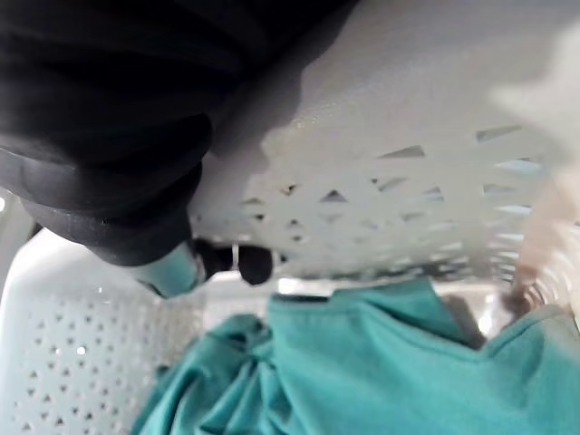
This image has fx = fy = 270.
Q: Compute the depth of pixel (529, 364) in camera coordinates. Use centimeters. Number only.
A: 10.4
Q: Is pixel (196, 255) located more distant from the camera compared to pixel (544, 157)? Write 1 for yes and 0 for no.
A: 1
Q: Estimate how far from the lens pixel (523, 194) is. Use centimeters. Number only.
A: 7.5
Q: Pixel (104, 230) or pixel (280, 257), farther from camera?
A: pixel (280, 257)
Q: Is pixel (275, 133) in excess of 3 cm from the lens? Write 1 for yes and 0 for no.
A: 1
